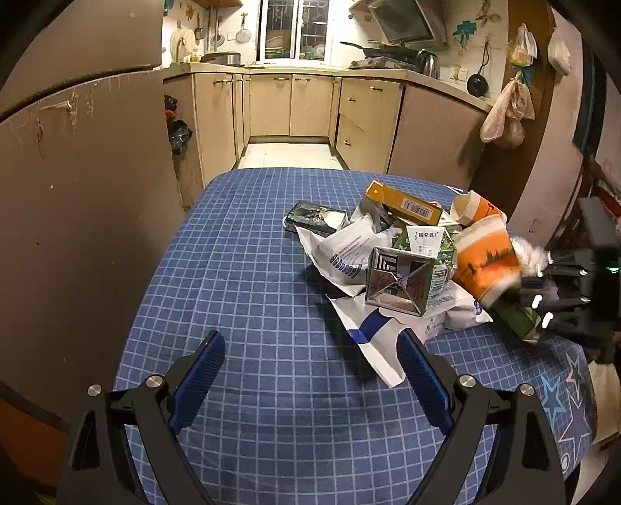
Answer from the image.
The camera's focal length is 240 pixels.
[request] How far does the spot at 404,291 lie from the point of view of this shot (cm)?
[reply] Its depth is about 16.0 cm.
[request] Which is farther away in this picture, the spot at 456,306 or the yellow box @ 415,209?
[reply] The yellow box @ 415,209 is further.
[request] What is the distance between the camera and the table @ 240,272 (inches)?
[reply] That's 9.2 in.
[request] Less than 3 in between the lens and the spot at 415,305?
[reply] nope
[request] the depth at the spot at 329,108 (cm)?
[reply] 200.3 cm from the camera.
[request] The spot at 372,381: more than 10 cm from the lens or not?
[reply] yep
